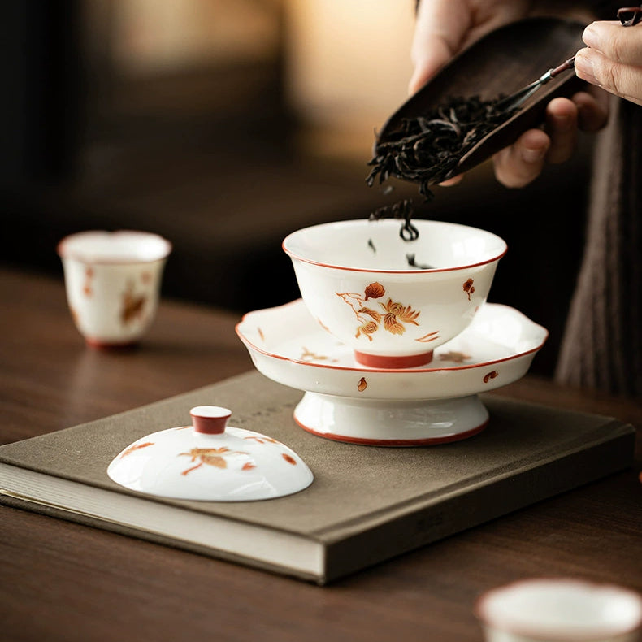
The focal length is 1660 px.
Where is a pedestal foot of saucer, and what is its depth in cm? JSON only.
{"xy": [392, 419], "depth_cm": 72.5}
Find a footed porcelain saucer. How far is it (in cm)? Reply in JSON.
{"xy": [385, 389], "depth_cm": 70.9}
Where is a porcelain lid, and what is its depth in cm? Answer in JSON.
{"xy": [210, 462], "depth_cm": 65.8}
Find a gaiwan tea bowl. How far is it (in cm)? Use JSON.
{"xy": [393, 284], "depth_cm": 70.6}
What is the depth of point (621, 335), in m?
0.98
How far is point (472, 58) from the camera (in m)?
0.88
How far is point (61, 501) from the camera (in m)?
0.68
